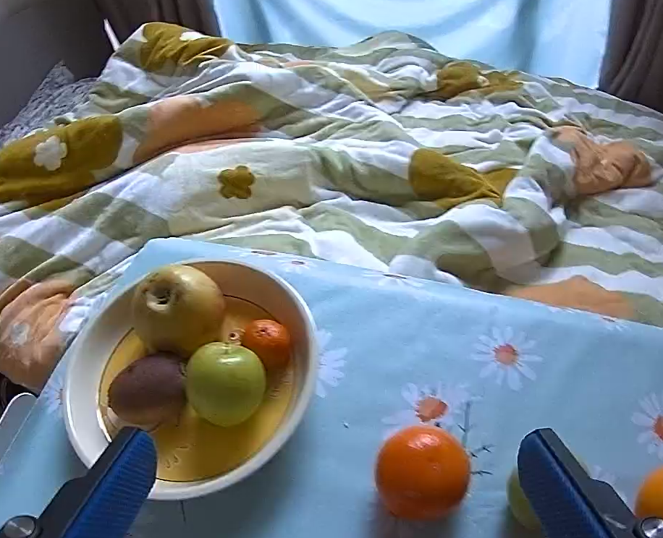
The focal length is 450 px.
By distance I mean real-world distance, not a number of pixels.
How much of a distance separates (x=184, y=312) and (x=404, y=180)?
509mm

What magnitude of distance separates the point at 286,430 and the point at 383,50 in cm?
111.0

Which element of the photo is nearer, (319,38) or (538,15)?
(538,15)

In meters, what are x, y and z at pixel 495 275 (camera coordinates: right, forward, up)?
(0.220, 0.571, -0.007)

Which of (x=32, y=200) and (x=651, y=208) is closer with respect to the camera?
(x=651, y=208)

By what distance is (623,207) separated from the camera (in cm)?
69.9

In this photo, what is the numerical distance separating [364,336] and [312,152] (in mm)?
497

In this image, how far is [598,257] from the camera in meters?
0.61

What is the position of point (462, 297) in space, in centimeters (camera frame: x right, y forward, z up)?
(10.9, 35.7, -2.3)

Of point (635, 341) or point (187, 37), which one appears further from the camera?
point (187, 37)

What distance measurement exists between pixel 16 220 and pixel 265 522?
81.4cm

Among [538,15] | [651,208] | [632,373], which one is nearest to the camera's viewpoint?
[632,373]

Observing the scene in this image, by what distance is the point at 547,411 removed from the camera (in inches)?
11.03

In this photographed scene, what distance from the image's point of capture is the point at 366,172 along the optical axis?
2.426 feet

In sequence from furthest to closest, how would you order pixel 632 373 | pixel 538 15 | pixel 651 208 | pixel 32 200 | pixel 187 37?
pixel 538 15, pixel 187 37, pixel 32 200, pixel 651 208, pixel 632 373

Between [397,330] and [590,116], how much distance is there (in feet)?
2.99

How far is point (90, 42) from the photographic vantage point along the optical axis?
1.26m

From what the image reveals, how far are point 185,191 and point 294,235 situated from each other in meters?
0.23

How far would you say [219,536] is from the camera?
9.50 inches

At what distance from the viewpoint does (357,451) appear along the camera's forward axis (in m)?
0.28

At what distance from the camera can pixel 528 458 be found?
3.95 inches

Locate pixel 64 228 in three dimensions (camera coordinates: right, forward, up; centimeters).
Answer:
(-49.5, 72.2, 8.6)

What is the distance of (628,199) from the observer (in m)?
0.71
